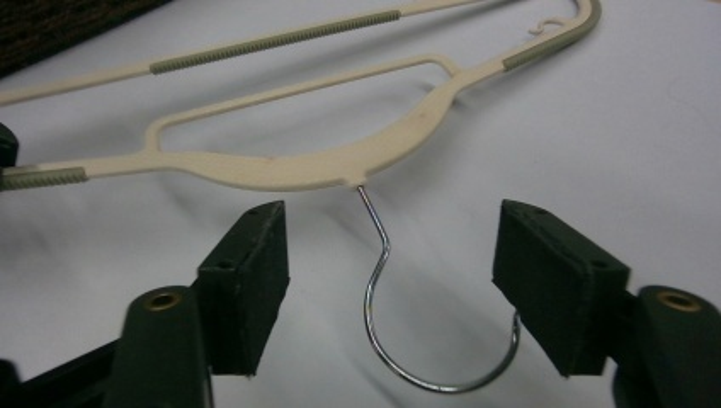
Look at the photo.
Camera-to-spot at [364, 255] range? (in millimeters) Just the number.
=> 153
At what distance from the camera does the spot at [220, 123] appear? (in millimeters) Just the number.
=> 214
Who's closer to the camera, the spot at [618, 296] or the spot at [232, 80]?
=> spot at [618, 296]
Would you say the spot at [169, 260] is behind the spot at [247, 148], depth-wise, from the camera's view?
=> no
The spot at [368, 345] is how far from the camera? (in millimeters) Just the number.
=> 132
